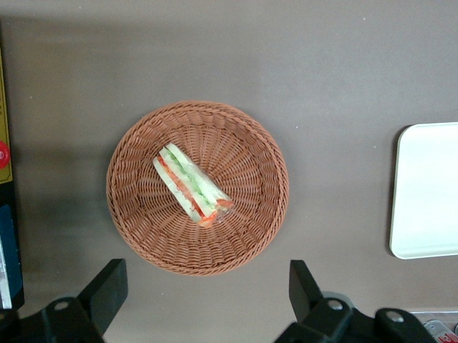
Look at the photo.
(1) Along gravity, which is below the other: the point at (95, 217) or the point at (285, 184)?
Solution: It's the point at (95, 217).
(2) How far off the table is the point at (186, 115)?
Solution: Its height is 3.7 centimeters.
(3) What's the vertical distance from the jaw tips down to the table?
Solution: I'd estimate 34.0 centimeters.
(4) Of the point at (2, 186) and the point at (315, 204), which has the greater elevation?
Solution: It's the point at (2, 186).
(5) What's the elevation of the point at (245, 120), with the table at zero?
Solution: Its height is 5.3 centimeters.
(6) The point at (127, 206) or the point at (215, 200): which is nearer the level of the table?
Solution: It's the point at (127, 206).
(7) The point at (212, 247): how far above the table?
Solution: Its height is 1.7 centimeters.
